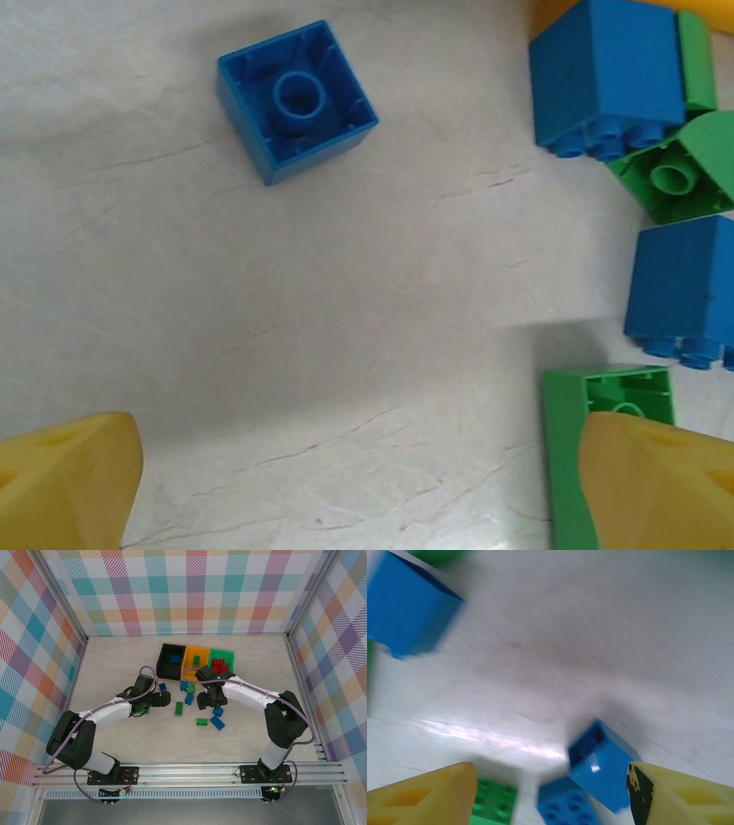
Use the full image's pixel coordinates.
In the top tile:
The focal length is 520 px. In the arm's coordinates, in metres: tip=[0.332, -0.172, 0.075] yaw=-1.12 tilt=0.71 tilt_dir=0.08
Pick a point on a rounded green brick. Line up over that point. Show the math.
Rounded green brick: pixel (680, 166)
Where the gripper would land: (299, 409)
Error right in the picture ~ 0.117 m
Error up in the picture ~ 0.074 m
Picture right, in the arm's axes = (cos(yaw), sin(yaw)) = (cos(-1.12), sin(-1.12)) = (0.436, -0.900)
Picture up, in the arm's axes = (-sin(yaw), cos(yaw)) = (0.900, 0.436)
Move = error right * picture right + error up * picture up = 0.117 * (0.436, -0.900) + 0.074 * (0.900, 0.436) = (0.118, -0.073) m
Target = tip + move = (0.332, -0.172) + (0.118, -0.073) = (0.450, -0.245) m
Distance to move = sqrt(0.118**2 + (-0.073)**2) = 0.139 m
Lined up to begin with (within 0.02 m)? 0.139 >= 0.02, so no
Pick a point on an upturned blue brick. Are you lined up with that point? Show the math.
Upturned blue brick: pixel (297, 100)
Where the gripper would land: (299, 409)
Error right in the picture ~ -0.006 m
Error up in the picture ~ 0.083 m
Picture right, in the arm's axes = (cos(yaw), sin(yaw)) = (cos(-1.12), sin(-1.12)) = (0.436, -0.900)
Picture up, in the arm's axes = (-sin(yaw), cos(yaw)) = (0.900, 0.436)
Move = error right * picture right + error up * picture up = -0.006 * (0.436, -0.900) + 0.083 * (0.900, 0.436) = (0.072, 0.042) m
Target = tip + move = (0.332, -0.172) + (0.072, 0.042) = (0.404, -0.130) m
Distance to move = sqrt(0.072**2 + 0.042**2) = 0.083 m
Lined up (within 0.02 m)? 0.083 >= 0.02, so no
